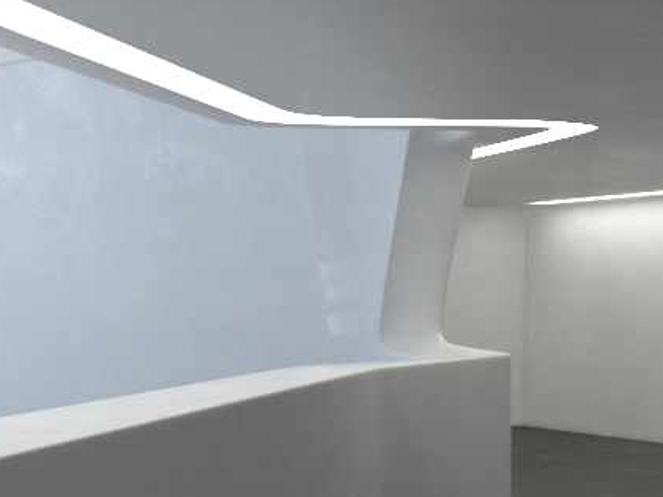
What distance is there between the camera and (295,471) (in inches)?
379

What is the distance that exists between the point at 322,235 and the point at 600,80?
7940mm

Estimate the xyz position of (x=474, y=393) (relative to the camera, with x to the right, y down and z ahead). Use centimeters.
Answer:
(137, 140, 1331)

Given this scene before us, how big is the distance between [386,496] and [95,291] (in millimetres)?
8976

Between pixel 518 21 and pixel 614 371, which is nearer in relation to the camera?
pixel 518 21

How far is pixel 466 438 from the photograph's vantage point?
13190 mm

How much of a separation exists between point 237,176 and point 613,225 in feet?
22.6

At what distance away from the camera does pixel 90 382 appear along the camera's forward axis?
20220 millimetres

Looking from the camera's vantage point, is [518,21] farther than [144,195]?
No

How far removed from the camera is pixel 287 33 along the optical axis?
7.95 m

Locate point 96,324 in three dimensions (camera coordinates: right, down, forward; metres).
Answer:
(-3.30, 1.09, 20.17)

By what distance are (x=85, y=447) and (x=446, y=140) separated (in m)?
8.36

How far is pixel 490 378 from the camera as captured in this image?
13.5 metres

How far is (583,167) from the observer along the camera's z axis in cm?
1693

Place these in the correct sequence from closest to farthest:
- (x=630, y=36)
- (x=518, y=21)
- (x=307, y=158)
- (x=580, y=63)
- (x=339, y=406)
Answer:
1. (x=518, y=21)
2. (x=630, y=36)
3. (x=580, y=63)
4. (x=339, y=406)
5. (x=307, y=158)

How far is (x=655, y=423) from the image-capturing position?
70.4 feet

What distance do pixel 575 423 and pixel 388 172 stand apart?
9608 mm

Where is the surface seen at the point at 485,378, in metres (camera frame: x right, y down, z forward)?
(1.50, 1.26, 13.45)

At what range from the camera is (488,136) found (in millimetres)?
13572

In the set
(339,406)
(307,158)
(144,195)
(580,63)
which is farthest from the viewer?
(144,195)

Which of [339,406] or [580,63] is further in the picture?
[339,406]

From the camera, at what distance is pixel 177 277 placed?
19.3 metres

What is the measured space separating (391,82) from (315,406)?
2.39 metres
